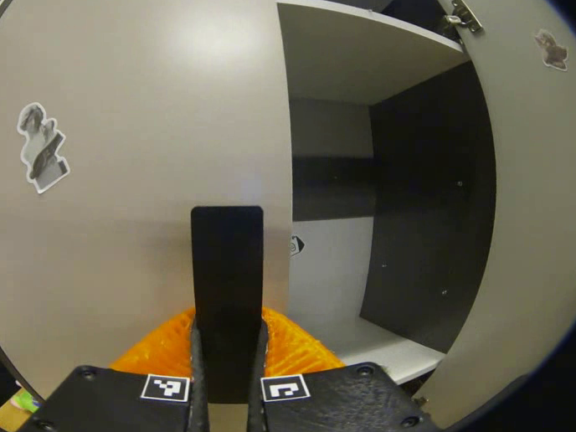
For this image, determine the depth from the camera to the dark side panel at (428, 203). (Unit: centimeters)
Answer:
approx. 34.0 cm
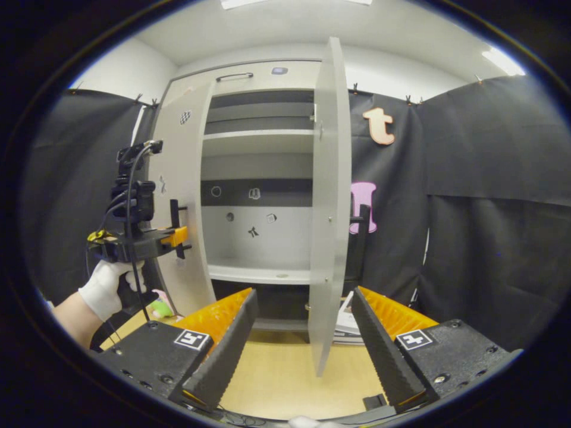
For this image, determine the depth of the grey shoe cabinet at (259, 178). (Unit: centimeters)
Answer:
approx. 78.6 cm
